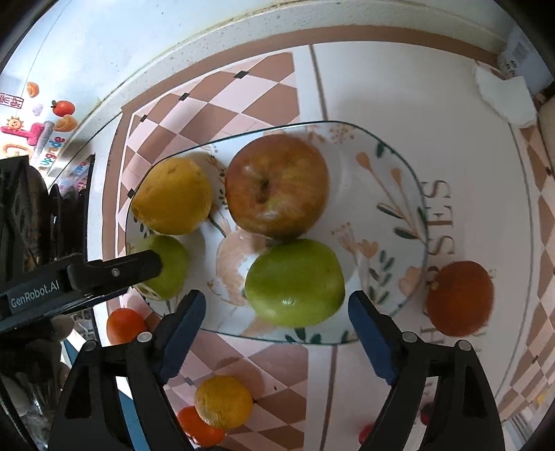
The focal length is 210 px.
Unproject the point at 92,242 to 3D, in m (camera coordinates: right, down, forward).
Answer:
(-0.328, 0.012, 0.278)

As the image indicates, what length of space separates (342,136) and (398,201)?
6.1cm

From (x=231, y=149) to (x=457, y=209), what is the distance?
0.197 meters

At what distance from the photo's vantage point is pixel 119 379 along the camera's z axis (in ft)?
0.861

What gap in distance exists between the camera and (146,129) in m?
0.238

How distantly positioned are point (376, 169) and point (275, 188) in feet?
0.262

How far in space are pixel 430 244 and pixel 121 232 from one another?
0.357 metres

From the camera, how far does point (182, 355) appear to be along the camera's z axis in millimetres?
77

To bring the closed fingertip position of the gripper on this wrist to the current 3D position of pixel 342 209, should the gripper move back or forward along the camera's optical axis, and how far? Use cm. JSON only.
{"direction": "forward", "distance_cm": 2.4}

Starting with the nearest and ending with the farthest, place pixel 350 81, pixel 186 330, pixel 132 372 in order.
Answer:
pixel 132 372
pixel 186 330
pixel 350 81

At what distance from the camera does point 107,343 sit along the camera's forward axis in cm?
26.8

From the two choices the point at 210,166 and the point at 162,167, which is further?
the point at 210,166

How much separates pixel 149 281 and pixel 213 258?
6.2 centimetres

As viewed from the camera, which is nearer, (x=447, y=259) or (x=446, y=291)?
(x=446, y=291)

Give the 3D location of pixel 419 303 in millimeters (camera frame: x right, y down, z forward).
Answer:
(116, 55, 139)

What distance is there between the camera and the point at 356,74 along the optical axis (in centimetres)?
15.6

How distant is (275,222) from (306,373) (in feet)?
0.472

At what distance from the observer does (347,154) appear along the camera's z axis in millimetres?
144

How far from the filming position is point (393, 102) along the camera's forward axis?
0.146 meters

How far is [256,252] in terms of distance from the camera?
0.569 feet

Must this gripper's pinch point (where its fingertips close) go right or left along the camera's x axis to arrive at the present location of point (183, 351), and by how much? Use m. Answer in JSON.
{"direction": "left", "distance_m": 0.042}

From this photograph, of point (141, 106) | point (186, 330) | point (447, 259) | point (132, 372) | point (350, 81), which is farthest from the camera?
point (141, 106)

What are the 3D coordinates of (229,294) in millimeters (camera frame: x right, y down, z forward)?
(-40, 51, 178)

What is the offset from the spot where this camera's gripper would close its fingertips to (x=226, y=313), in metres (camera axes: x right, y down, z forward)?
(-0.043, 0.029, 0.041)

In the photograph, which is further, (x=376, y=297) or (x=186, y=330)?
(x=376, y=297)

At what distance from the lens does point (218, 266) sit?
0.184 metres

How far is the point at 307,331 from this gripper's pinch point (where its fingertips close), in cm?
4.1
